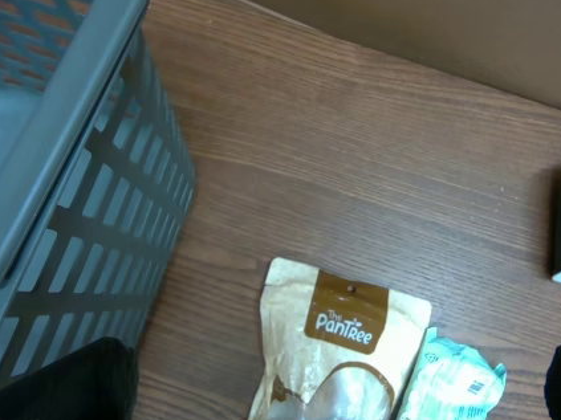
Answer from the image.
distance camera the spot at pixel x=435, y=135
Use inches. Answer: 16.9 in
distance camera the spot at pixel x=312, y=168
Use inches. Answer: 17.0 in
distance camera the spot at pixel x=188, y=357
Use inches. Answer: 15.7 in
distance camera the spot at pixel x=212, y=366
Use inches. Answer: 15.6 in
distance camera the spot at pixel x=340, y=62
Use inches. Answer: 17.9 in
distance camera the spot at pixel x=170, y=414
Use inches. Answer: 15.3 in
